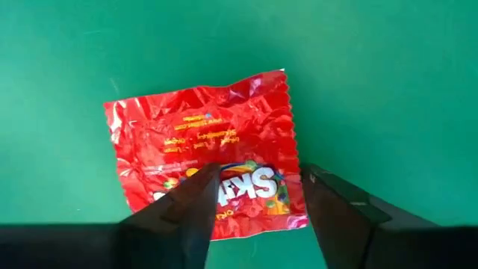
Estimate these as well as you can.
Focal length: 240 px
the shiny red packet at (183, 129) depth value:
9.6 centimetres
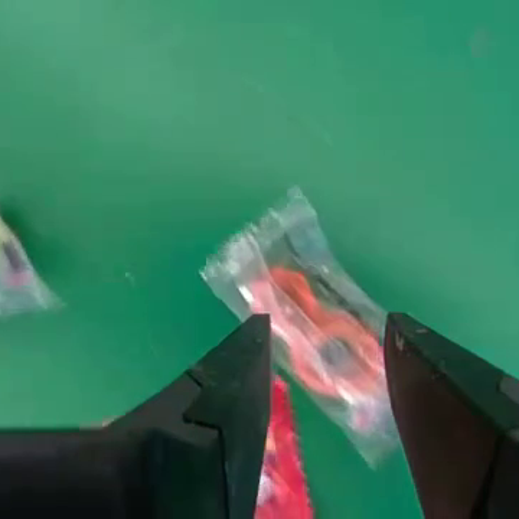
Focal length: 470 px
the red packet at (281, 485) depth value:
13.7 centimetres
